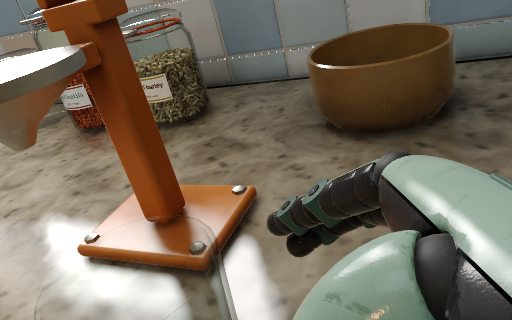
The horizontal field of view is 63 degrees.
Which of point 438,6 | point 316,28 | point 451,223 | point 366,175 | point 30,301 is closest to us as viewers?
point 451,223

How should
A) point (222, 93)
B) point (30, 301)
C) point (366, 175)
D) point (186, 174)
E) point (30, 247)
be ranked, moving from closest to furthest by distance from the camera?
point (366, 175) < point (30, 301) < point (30, 247) < point (186, 174) < point (222, 93)

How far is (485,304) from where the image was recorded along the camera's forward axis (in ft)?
0.20

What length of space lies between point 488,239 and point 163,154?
288mm

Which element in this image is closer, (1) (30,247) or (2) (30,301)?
(2) (30,301)

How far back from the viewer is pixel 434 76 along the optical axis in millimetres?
388

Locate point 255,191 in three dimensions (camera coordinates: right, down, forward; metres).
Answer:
(0.000, 0.028, 0.366)

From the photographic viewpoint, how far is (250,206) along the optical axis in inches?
14.18

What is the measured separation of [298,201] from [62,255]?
281mm

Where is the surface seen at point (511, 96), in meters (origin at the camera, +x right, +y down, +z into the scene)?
(0.263, -0.065, 0.428)

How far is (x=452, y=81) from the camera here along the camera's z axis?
1.348 ft

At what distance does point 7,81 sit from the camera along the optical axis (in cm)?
18.5

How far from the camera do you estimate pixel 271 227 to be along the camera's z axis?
179mm

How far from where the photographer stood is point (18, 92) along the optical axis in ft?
0.62

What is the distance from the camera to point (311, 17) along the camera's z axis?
23.35 inches

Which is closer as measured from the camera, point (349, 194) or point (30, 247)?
point (349, 194)

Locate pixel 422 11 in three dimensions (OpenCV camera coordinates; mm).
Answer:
(215, -192, 536)

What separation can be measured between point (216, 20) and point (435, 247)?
63.2 cm

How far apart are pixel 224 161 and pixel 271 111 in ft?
0.43

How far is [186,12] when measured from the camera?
2.175ft

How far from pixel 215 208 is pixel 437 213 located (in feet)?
0.91

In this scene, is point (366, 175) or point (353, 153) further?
point (353, 153)

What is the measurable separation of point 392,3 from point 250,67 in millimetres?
233
